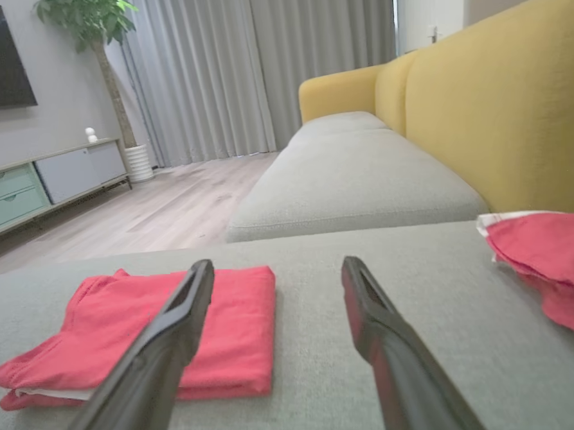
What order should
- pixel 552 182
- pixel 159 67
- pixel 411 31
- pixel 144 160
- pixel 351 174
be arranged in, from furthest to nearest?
1. pixel 159 67
2. pixel 144 160
3. pixel 411 31
4. pixel 351 174
5. pixel 552 182

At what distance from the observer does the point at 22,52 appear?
2.42 m

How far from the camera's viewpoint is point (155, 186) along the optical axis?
300.7 cm

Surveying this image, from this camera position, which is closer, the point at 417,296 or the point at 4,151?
the point at 417,296

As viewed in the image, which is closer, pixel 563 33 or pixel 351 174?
pixel 563 33

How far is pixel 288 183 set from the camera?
2.681ft

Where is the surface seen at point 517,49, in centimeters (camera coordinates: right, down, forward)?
(38.7, -27.9, 55.8)

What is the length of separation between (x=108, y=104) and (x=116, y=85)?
0.22m

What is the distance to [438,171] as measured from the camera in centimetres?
75.7

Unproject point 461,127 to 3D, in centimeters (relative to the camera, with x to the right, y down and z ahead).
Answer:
(42.2, -21.1, 79.8)

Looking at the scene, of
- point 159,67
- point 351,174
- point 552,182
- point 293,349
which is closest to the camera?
point 293,349

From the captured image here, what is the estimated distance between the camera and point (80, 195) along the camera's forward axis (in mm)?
2413

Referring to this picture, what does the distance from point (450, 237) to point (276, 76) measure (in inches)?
137.67

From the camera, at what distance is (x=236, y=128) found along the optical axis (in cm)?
375.5

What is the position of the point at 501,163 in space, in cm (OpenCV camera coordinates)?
(39.8, -9.6, 60.8)

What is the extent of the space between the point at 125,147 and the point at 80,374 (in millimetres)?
3480

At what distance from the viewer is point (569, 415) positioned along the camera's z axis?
0.570 feet

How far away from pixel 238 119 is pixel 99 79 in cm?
146.8

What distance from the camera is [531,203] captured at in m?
0.55

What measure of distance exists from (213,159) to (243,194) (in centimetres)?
192.2

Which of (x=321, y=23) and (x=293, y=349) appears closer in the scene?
(x=293, y=349)

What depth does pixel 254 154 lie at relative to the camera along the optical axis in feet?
12.22

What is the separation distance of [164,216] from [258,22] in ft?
8.08
